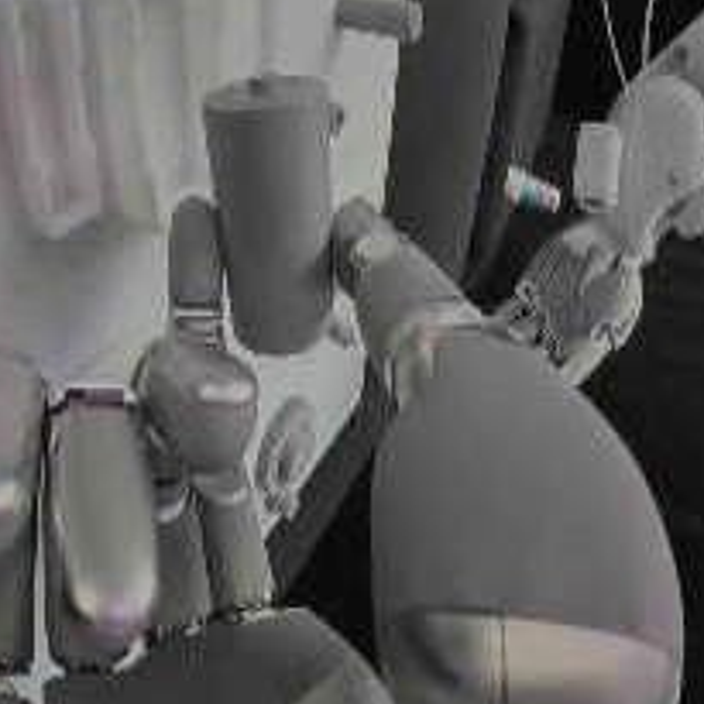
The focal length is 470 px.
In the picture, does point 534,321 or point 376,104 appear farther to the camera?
point 534,321

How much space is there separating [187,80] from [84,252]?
6.3 centimetres

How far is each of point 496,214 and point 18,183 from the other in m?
1.107

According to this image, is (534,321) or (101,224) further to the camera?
(534,321)

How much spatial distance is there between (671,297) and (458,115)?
1.330 metres

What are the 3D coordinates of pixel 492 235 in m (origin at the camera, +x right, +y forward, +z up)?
(0.353, 1.114, 0.229)

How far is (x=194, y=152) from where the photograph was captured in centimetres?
16.4

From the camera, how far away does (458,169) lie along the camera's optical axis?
22.49 inches

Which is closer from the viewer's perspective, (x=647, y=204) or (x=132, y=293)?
(x=132, y=293)

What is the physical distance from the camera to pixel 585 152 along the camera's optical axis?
0.307 metres

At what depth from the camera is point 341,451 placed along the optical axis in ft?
1.596

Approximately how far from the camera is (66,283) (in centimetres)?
13.0

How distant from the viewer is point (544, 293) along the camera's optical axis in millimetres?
364

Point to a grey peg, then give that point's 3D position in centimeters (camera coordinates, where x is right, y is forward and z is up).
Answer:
[269,207], at (-1.9, 10.5, 2.8)

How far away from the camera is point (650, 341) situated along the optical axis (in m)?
1.237

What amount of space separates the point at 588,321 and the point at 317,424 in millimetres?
224

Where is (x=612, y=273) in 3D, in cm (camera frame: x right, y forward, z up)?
(20.1, 32.5, 4.7)

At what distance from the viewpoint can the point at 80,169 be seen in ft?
0.379
